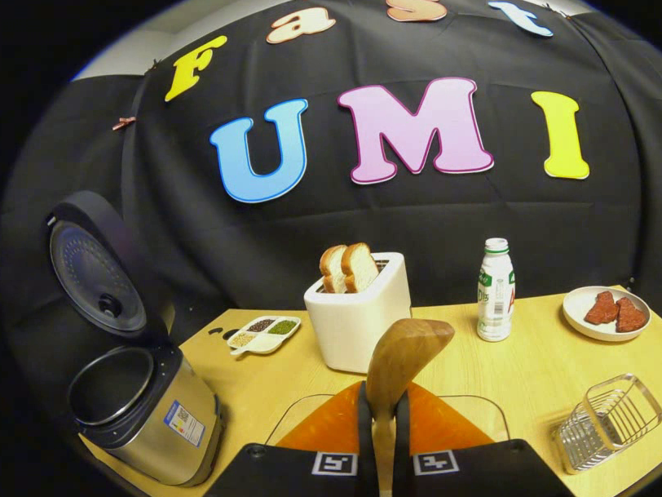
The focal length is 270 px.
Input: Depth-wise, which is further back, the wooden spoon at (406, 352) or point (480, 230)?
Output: Point (480, 230).
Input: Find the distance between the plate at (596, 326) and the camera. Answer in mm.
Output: 254 mm.
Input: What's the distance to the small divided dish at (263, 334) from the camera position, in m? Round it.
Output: 0.55 m.
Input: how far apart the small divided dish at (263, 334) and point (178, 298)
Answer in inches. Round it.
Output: 16 in.
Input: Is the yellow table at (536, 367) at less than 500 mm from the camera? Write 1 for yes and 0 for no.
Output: 1
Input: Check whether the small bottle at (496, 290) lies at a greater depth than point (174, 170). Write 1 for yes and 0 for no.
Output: 0
